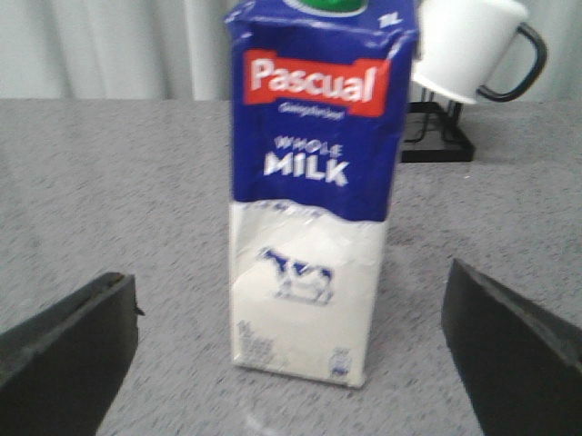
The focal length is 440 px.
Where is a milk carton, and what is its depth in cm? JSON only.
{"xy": [322, 65], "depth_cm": 16.5}
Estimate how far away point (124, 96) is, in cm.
62.0
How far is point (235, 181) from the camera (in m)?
0.198
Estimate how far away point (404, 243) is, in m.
0.357
